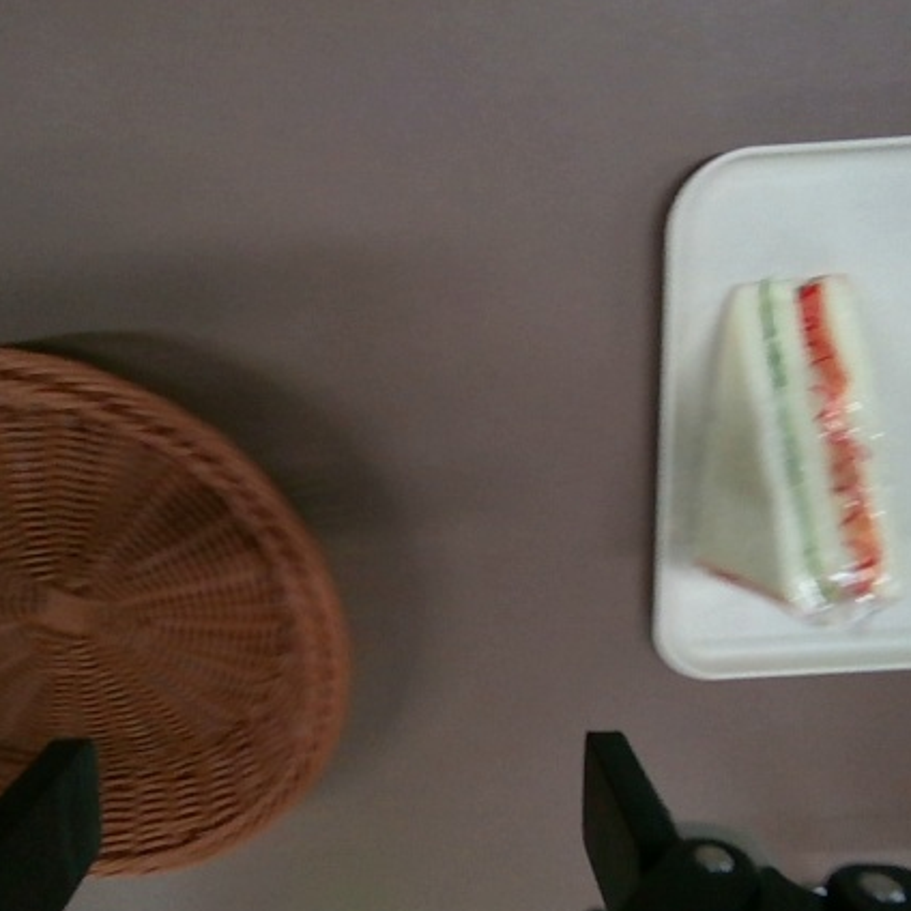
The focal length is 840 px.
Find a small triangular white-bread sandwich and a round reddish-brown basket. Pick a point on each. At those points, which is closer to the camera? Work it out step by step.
Small triangular white-bread sandwich: pixel (793, 516), depth ~ 32.8 cm
Round reddish-brown basket: pixel (16, 553), depth ~ 41.6 cm
Depths: 32.8 < 41.6
Closer: small triangular white-bread sandwich
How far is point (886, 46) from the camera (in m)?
0.335
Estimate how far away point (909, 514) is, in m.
0.415
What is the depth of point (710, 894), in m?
0.099
